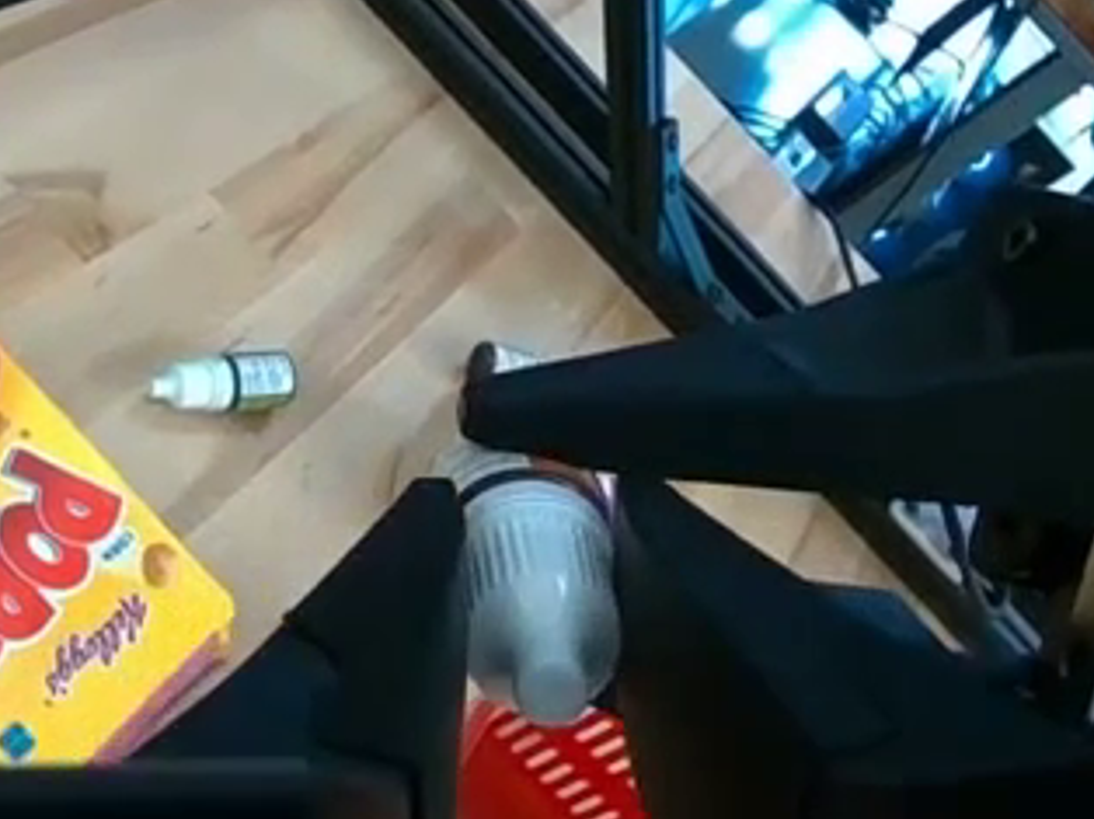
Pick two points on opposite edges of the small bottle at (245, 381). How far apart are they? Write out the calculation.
Real size ~ 4.7 cm
Opposite edges: (151, 381), (297, 381)
Size in pixels = 297 - 151 = 146 px
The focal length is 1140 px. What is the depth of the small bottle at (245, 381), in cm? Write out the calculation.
Distance = focal length * real size / size in pixels = 1140 * 4.7 / 146 = 36.7 cm
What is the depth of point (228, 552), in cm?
35.2
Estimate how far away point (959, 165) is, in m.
1.694
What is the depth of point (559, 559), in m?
0.098
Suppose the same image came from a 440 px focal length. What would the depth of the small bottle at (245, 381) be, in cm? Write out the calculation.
Distance = focal length * real size / size in pixels = 440 * 4.7 / 146 = 14.2 cm
